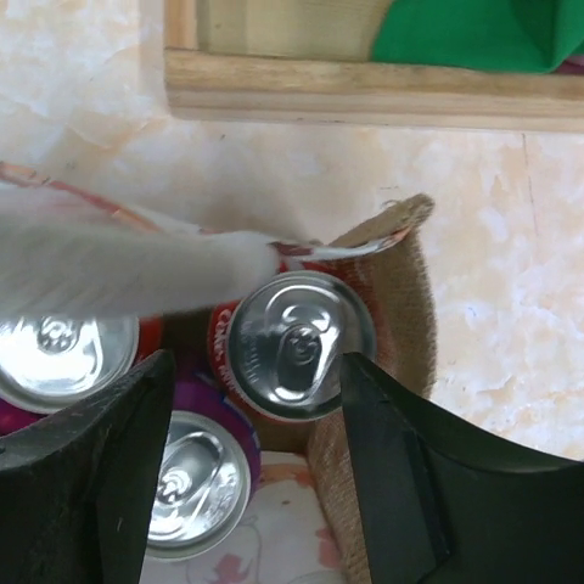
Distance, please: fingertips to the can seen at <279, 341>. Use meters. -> 0.021 m
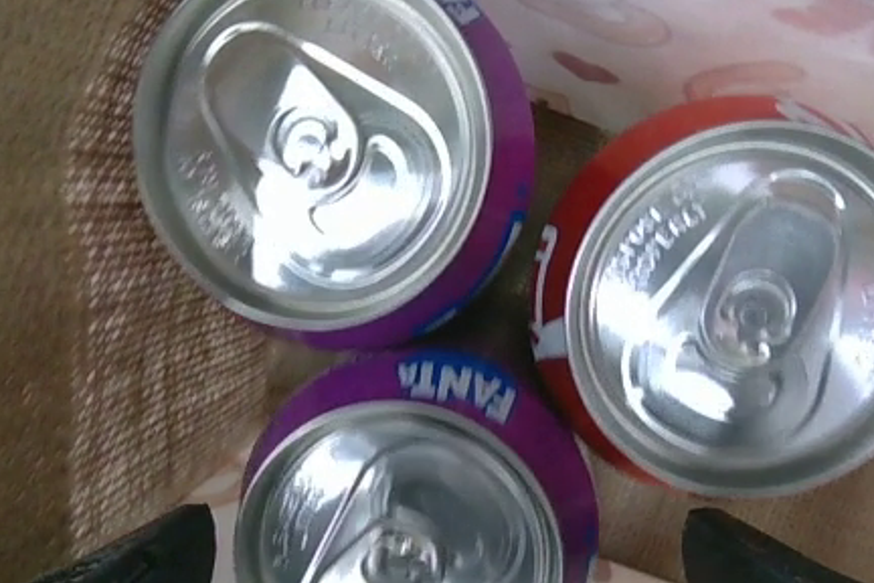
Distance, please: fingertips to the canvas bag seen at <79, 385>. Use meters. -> 0.067 m
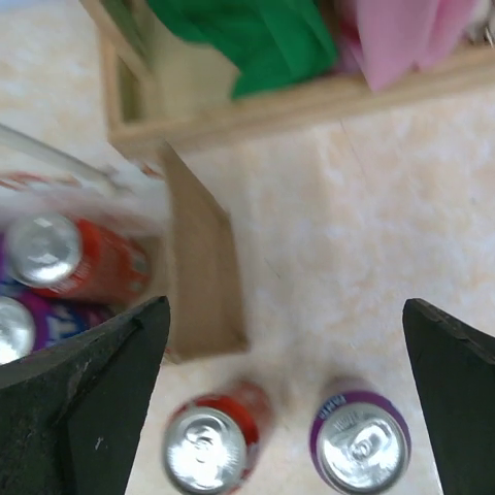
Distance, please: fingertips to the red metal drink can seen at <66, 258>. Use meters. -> 0.208 m
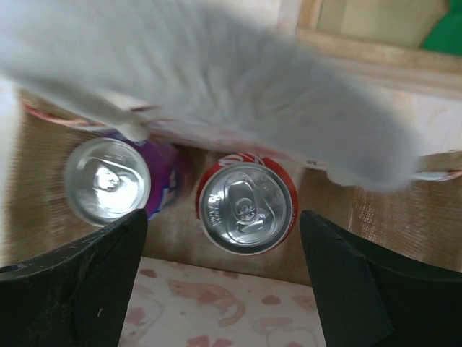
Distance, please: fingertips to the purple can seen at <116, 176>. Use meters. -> 0.071 m
